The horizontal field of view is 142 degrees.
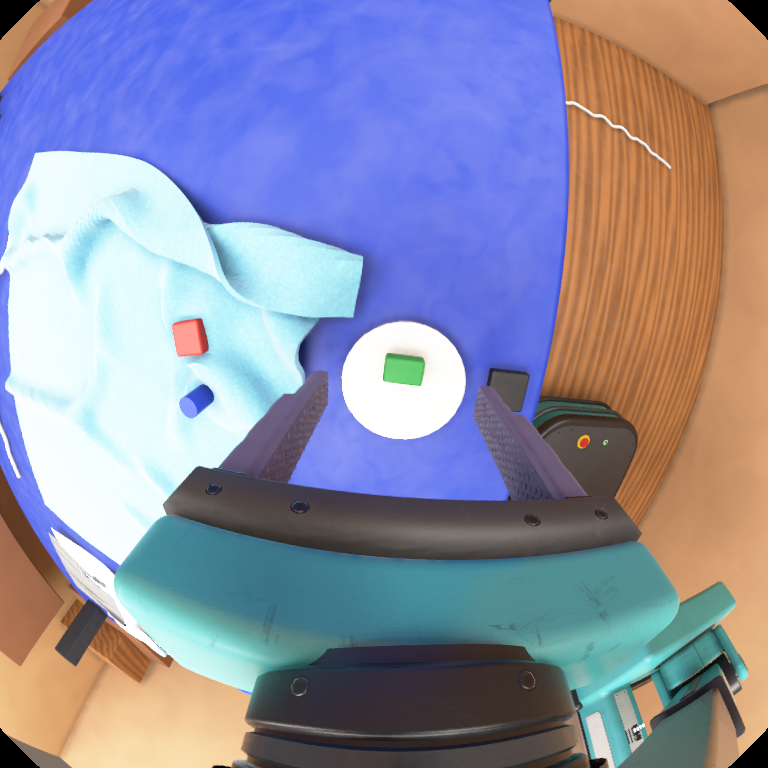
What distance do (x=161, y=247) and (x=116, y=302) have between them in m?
0.11

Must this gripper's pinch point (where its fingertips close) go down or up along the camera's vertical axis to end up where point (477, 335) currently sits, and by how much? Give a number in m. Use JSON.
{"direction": "up", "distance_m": 0.046}

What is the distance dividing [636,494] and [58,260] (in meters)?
2.20

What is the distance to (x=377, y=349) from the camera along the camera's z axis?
0.785 feet

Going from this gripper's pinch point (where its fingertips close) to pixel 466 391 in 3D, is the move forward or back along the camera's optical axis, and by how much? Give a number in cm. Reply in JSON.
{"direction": "forward", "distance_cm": 4.8}

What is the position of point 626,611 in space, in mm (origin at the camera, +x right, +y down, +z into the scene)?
(49, 46, 37)

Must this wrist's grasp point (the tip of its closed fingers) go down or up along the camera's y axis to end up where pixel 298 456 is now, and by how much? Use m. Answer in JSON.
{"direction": "down", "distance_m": 0.028}

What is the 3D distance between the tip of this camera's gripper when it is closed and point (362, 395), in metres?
0.05

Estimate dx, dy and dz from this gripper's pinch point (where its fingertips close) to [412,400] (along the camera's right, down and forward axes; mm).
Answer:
(11, 6, 45)

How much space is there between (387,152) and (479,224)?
9.2 cm

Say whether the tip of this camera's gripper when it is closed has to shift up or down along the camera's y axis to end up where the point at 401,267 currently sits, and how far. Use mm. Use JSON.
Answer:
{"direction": "up", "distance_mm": 96}

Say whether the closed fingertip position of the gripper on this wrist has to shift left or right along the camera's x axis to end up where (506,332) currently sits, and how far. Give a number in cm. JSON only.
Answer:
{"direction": "right", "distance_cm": 8.7}

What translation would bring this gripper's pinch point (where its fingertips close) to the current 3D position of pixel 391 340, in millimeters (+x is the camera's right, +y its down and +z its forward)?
(-7, -41, 29)

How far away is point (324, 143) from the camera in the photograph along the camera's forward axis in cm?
19.2

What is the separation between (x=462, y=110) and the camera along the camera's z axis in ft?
0.58

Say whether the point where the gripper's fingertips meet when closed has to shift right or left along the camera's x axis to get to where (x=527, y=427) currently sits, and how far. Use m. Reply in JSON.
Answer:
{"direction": "right", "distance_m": 0.060}

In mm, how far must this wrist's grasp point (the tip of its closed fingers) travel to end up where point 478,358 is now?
81

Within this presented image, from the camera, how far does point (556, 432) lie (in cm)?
82.0

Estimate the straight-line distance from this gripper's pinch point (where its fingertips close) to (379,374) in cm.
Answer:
4.4

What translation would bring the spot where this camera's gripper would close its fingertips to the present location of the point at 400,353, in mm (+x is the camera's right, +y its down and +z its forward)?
(0, -31, 32)
